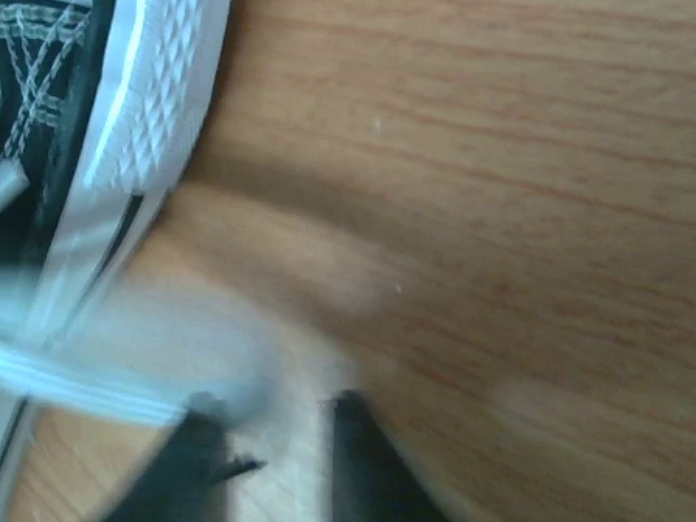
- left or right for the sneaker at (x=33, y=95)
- left
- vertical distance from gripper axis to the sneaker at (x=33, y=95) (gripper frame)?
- up by 1.7 in
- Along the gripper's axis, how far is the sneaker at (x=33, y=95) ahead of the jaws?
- approximately 1.3 in
